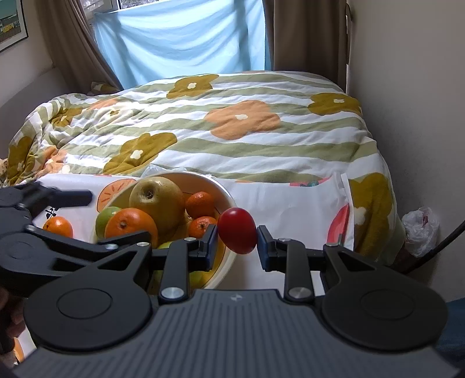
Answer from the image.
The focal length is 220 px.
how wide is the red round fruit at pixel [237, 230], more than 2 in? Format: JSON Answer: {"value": false}
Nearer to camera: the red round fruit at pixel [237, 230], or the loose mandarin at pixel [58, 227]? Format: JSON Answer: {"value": "red round fruit"}
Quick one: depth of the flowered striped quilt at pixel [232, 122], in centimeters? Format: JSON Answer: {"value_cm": 78.2}
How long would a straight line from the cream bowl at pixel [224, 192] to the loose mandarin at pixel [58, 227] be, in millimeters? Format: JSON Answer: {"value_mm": 261}
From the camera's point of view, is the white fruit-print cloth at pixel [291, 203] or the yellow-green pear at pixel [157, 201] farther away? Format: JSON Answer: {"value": "white fruit-print cloth"}
